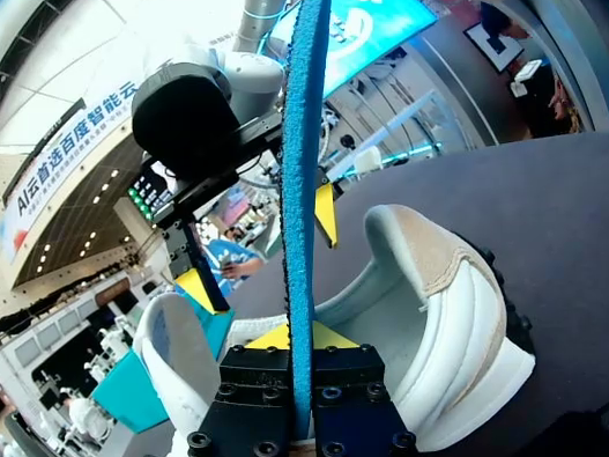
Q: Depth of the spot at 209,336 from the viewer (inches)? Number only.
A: 18.6
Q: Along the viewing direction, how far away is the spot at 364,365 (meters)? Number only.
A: 0.072
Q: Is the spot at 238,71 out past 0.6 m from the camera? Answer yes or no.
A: no
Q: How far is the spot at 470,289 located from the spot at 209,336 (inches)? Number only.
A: 20.7
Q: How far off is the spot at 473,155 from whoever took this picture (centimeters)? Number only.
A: 33.9
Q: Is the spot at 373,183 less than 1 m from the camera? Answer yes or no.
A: yes
